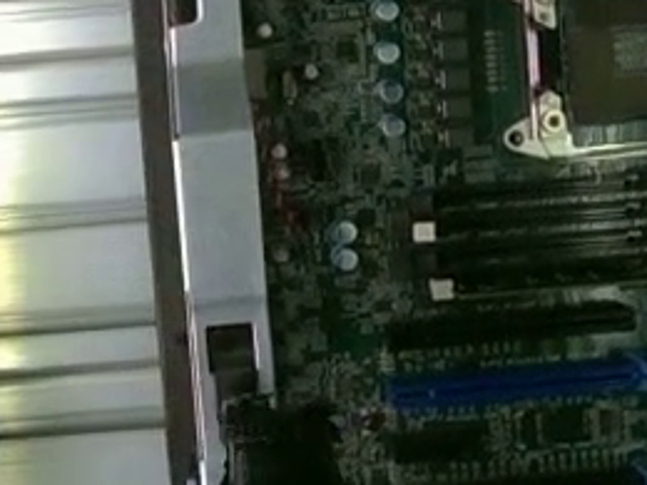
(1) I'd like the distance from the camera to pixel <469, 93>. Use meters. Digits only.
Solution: 0.357
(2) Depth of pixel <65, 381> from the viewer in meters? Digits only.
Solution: 0.372
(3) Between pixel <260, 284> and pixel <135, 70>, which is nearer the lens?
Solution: pixel <260, 284>
